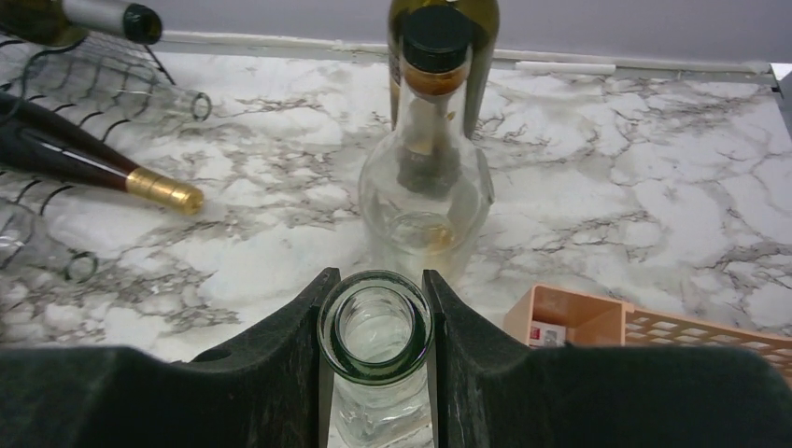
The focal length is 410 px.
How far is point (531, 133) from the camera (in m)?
0.45
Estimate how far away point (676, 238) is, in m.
0.39
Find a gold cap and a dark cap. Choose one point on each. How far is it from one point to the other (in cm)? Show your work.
Gold cap: pixel (149, 186), depth ≈ 37.1 cm
Dark cap: pixel (438, 28), depth ≈ 15.7 cm
Offset in the image plane ≈ 24.8 cm
Depth offset = 37.1 − 15.7 = 21.4 cm
Distance = √(offset in the image plane² + depth offset²) = √(24.8² + 21.4²) = 32.8 cm
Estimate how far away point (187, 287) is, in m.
0.38
